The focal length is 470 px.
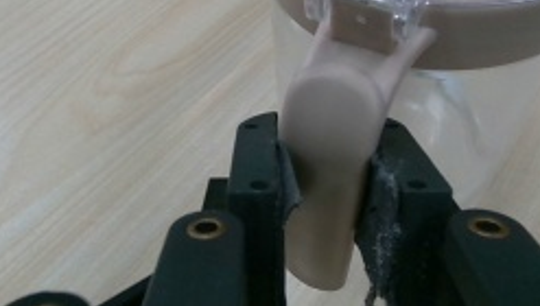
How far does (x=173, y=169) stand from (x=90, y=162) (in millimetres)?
33

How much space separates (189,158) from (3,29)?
13.0 centimetres

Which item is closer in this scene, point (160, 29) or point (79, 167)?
point (79, 167)

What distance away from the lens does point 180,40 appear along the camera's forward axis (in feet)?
0.72

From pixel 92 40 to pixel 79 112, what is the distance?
0.151ft

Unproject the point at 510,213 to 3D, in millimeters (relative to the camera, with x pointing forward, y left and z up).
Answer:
(160, -81, -20)

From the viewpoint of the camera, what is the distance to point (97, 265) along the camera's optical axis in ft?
0.52

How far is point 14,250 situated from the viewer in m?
0.16

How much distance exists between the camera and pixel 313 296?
5.87 inches

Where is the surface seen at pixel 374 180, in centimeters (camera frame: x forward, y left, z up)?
(8.5, -1.9, -0.5)

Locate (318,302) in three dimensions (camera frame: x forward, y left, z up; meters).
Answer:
(0.148, -0.015, -0.045)

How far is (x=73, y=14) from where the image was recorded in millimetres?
236

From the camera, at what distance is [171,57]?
0.21m

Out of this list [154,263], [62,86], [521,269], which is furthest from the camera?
[62,86]

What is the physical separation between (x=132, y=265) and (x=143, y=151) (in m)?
0.05

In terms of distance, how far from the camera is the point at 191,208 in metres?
0.17

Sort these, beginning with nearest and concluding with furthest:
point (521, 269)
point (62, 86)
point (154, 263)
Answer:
point (521, 269) → point (154, 263) → point (62, 86)

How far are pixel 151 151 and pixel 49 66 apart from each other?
7.4 cm

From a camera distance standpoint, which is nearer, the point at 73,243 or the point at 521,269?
the point at 521,269

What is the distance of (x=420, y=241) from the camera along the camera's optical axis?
0.08 m

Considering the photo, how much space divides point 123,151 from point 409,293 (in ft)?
0.44

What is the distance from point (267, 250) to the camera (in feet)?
0.26
